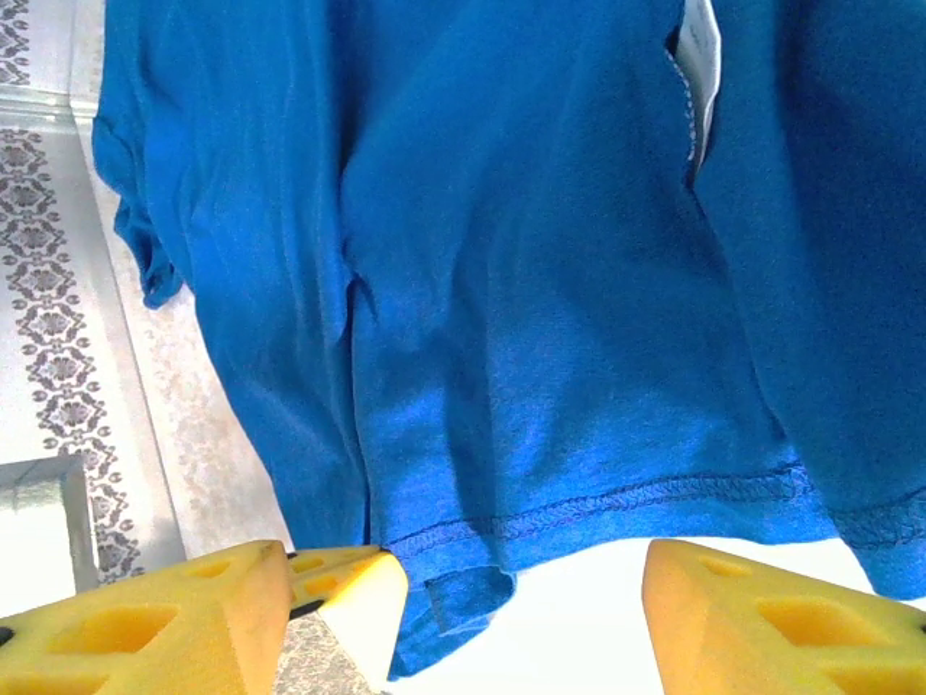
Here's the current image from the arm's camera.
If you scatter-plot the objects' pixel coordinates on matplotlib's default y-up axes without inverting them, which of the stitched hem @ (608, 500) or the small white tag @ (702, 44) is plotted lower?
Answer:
the small white tag
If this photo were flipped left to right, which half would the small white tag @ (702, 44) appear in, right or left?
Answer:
left
